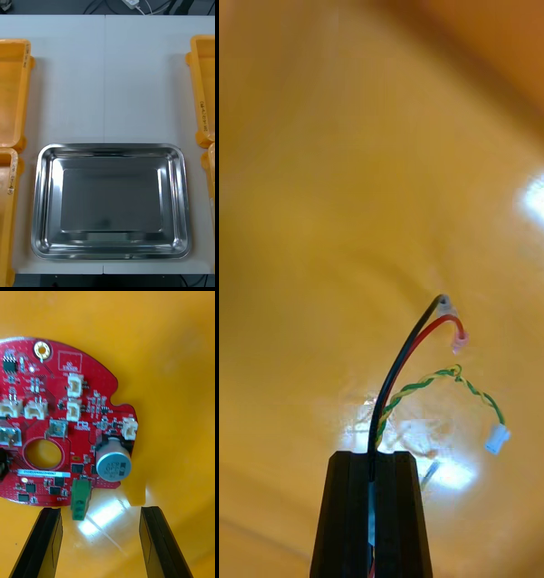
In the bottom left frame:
* **camera depth of the board @ 62,425 (centimeters):** 8.3
* **the surface at 103,483 depth value (centimeters):** 10.0
* **depth at the surface at 6,511 (centimeters):** 10.7
